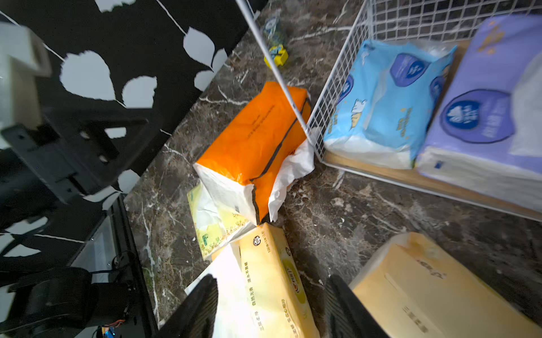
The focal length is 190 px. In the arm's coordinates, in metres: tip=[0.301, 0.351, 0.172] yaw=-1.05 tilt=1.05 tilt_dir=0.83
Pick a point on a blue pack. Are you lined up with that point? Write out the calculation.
Blue pack: at (392, 88)
Spot straight below the gripper: (335, 285)
Offset right in the picture ≈ 0.104 m
Offset up in the picture ≈ 0.178 m
Picture right, in the arm's axes = (cos(yaw), sin(yaw)) = (cos(-1.05), sin(-1.05)) = (0.498, -0.867)
Picture up, in the arm's axes = (-sin(yaw), cos(yaw)) = (0.867, 0.498)
Move = offset right × picture right + offset up × picture up = 0.104 × (0.498, -0.867) + 0.178 × (0.867, 0.498) = (0.206, -0.002) m
New position = tip + move = (0.301, 0.351) + (0.206, -0.002) = (0.507, 0.349) m
Distance to move = √(0.206² + (-0.002)²) = 0.206 m
Lined up (within 0.02 m)? 0.206 ≥ 0.02, so no
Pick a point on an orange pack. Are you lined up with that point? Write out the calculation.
Orange pack: at (243, 157)
Spot straight below the gripper: (335, 285)
Offset right in the picture ≈ -0.062 m
Offset up in the picture ≈ 0.119 m
Picture right, in the arm's axes = (cos(yaw), sin(yaw)) = (cos(-1.05), sin(-1.05)) = (0.498, -0.867)
Picture up, in the arm's axes = (-sin(yaw), cos(yaw)) = (0.867, 0.498)
Move = offset right × picture right + offset up × picture up = -0.062 × (0.498, -0.867) + 0.119 × (0.867, 0.498) = (0.072, 0.113) m
New position = tip + move = (0.301, 0.351) + (0.072, 0.113) = (0.373, 0.464) m
Distance to move = √(0.072² + 0.113²) = 0.134 m
Lined up (within 0.02 m)? 0.134 ≥ 0.02, so no
